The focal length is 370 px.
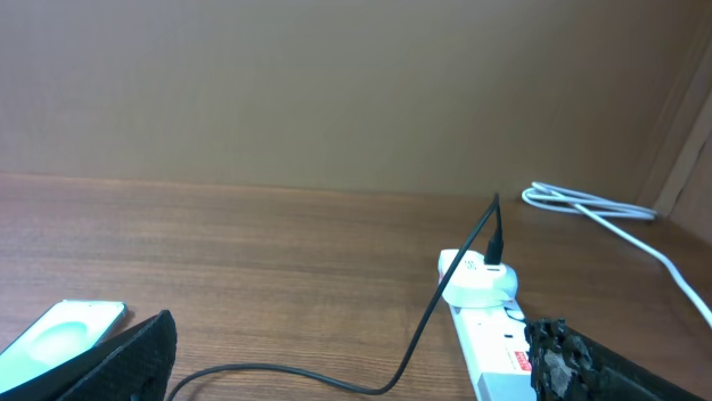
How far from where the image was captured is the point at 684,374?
0.322 metres

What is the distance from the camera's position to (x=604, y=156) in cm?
61.8

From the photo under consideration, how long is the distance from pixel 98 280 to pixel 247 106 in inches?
12.57

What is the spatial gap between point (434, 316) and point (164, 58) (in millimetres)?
521

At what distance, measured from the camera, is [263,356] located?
31.2 centimetres

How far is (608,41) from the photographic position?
540 mm

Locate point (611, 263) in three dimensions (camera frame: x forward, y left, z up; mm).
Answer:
(474, -330, -82)

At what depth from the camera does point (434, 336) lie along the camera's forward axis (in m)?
0.344

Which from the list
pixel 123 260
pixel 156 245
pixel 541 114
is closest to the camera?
pixel 123 260

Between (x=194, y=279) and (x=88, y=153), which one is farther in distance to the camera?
(x=88, y=153)

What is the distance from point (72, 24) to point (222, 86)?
8.75 inches

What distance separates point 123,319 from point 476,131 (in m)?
0.534

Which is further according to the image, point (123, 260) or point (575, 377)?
point (123, 260)

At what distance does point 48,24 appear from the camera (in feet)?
1.723

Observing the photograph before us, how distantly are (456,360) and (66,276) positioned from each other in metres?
0.406

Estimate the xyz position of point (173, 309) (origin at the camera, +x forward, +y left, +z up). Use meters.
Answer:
(0.355, 0.176, -0.105)

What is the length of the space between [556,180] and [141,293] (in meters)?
0.636

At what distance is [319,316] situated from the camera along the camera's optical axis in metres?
0.359

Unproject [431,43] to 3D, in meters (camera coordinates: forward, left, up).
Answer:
(0.541, -0.111, 0.230)

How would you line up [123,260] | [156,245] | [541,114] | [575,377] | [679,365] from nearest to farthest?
[575,377] < [679,365] < [123,260] < [156,245] < [541,114]

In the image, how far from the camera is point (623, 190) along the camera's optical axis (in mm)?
644

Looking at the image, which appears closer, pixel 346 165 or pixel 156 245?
pixel 156 245

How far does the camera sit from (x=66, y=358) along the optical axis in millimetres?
290
